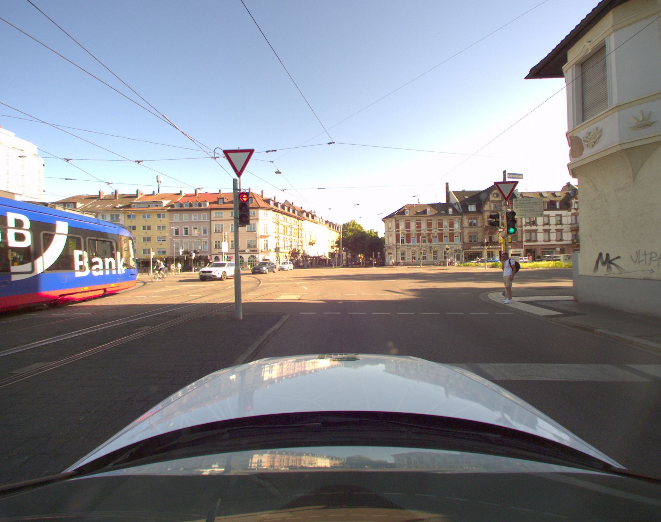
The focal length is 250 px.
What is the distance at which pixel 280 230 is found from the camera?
63752mm

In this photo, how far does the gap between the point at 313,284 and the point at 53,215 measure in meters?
10.7

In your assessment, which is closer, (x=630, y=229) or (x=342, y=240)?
(x=630, y=229)

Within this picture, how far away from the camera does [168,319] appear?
6509 millimetres

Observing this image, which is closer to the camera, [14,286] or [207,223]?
[14,286]

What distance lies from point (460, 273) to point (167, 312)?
2161 cm

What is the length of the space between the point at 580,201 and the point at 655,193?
179 cm

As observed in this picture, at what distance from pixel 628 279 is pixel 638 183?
2299 mm

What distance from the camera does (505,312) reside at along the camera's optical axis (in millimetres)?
7004

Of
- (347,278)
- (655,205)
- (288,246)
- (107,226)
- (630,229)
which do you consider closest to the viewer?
(655,205)

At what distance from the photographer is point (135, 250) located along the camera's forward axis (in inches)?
513

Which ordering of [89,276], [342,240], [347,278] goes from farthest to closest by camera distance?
[342,240] → [347,278] → [89,276]

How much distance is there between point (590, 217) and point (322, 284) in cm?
1155

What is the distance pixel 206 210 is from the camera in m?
58.6

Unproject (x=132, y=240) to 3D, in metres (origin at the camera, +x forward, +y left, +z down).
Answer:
(12.87, 10.00, -1.02)

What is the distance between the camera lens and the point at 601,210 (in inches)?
266

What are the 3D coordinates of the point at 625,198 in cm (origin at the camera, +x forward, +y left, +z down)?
(616, -744, -157)

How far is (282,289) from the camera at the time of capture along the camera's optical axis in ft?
41.4

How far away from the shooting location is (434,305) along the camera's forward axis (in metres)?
8.12

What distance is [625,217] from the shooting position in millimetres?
6192

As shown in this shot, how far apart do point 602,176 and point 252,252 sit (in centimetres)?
5768

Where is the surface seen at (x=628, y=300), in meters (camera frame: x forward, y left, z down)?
(6.10, -7.43, 0.96)

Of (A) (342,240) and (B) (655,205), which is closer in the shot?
(B) (655,205)
